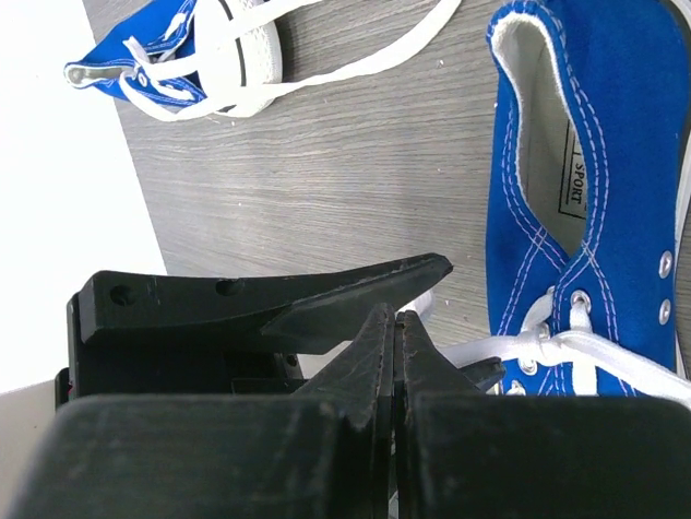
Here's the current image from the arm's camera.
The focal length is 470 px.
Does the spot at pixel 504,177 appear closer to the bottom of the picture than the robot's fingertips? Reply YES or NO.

NO

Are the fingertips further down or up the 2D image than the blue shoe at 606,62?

down

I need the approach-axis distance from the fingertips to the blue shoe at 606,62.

35 millimeters

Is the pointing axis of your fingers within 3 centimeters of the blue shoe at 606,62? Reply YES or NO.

NO

